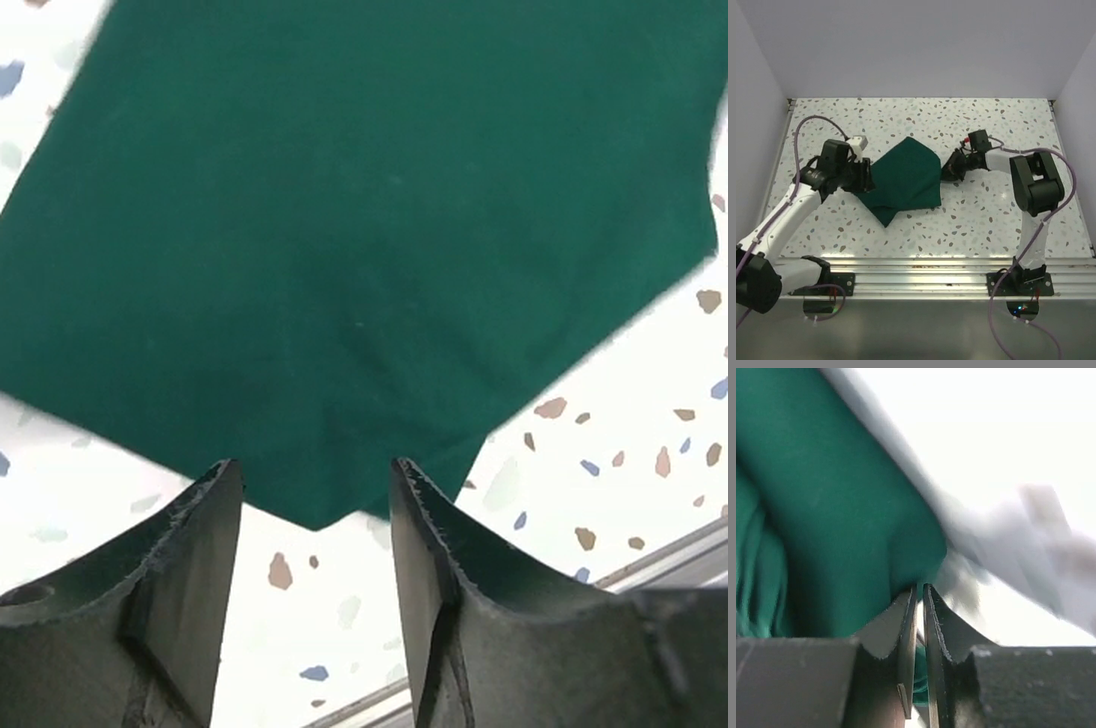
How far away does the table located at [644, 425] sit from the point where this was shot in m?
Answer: Estimated at 0.353 m.
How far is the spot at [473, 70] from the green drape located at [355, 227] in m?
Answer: approx 0.088 m
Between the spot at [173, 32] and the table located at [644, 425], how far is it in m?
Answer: 0.320 m or so.
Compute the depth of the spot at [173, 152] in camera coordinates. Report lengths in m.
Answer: Looks like 0.246 m.
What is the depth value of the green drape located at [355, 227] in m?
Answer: The camera is 0.268 m from the green drape located at [355, 227].
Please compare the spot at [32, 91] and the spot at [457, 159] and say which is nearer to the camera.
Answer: It looks like the spot at [32, 91] is nearer.
